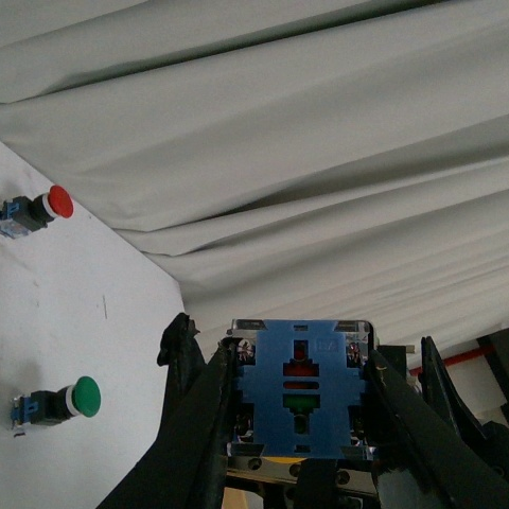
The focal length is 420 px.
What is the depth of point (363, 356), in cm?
9.3
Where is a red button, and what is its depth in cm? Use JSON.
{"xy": [60, 204], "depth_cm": 45.6}
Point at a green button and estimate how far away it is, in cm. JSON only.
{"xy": [87, 392], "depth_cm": 39.3}
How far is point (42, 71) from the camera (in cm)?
41.1
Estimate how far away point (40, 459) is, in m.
0.405
